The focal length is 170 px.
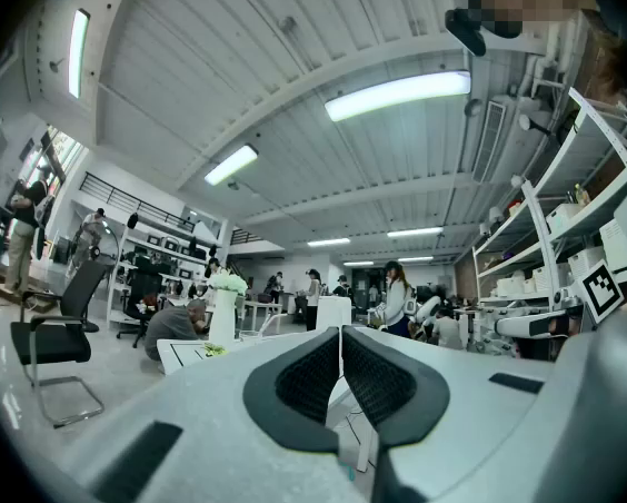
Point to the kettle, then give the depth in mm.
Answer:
[332,313], 623 mm

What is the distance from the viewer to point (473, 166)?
5.367 ft

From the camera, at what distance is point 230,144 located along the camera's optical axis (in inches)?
78.40

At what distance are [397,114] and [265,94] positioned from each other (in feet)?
4.611

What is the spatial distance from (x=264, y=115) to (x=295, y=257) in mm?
4309

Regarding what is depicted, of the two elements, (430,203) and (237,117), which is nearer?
(237,117)

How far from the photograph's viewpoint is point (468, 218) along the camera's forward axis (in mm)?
2957

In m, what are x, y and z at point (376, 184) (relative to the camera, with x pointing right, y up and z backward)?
(1.024, 1.116, -2.519)

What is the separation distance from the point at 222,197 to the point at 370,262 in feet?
14.487

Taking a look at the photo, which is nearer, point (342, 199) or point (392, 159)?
point (392, 159)

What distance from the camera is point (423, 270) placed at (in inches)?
194.02

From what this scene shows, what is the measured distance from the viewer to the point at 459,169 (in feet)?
5.846

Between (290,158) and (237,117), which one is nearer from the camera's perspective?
(237,117)

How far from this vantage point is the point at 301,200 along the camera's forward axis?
330.5 cm

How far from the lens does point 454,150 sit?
5.027ft

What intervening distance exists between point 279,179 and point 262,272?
141.09 inches

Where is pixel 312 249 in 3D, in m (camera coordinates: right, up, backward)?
(-0.019, 0.050, -5.194)

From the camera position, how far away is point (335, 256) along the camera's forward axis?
5.317 meters
